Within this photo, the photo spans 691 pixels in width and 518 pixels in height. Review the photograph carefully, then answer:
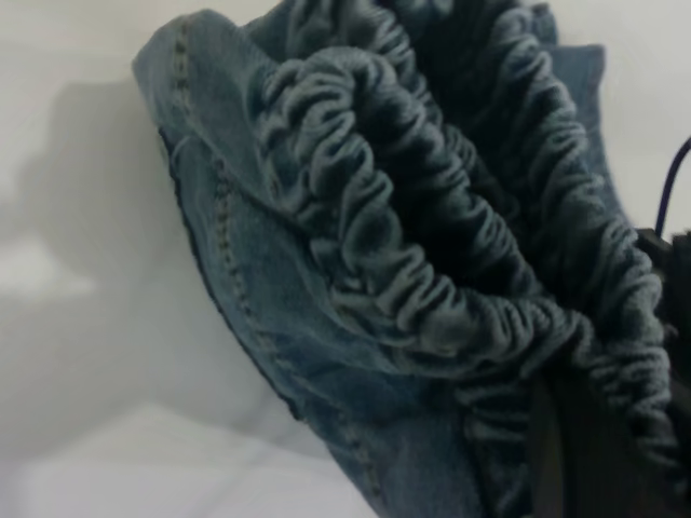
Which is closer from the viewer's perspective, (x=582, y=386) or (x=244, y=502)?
(x=582, y=386)

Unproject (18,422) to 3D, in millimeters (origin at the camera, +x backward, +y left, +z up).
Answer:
(-309, 154, -72)

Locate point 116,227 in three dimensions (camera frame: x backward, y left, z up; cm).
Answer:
(-33.0, 11.7, 2.0)

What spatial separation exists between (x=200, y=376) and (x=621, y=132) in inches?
15.11

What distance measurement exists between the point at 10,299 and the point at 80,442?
0.250 ft

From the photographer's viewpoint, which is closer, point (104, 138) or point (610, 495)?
point (610, 495)

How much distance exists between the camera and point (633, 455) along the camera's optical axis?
0.321ft

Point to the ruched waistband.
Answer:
[431, 247]

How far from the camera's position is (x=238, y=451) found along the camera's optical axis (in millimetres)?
363

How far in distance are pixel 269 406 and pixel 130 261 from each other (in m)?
0.111

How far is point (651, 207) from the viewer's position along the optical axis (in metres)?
0.554

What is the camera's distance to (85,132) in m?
0.322

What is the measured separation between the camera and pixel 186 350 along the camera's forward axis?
0.348 m

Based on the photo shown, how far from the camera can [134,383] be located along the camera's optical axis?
0.334 meters

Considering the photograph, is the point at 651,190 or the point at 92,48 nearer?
the point at 92,48

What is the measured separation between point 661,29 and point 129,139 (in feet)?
1.488

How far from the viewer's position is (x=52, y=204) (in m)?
0.315

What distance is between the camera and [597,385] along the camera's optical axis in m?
0.119
